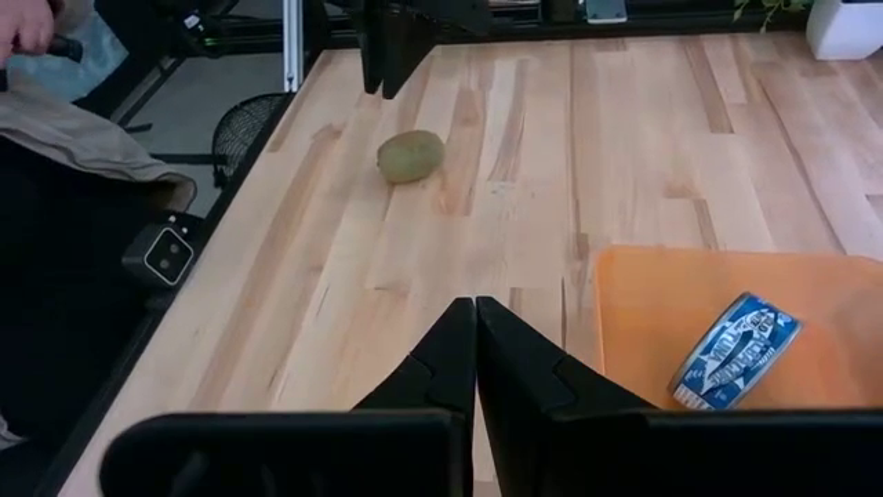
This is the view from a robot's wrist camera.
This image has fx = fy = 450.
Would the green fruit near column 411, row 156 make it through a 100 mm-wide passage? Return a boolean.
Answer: true
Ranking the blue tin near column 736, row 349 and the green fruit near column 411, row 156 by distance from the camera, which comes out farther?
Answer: the green fruit
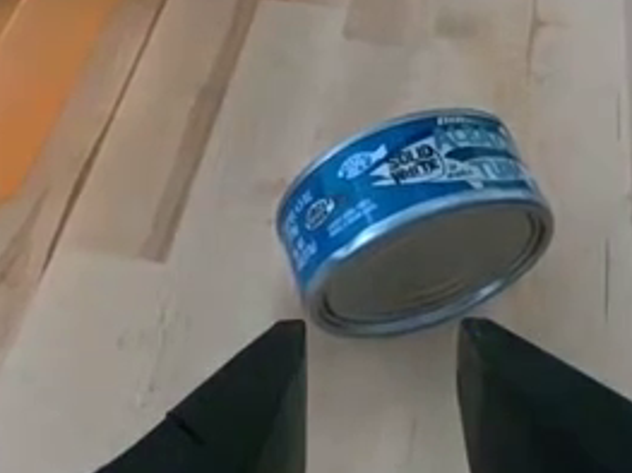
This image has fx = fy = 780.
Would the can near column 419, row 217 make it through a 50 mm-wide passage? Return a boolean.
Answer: false
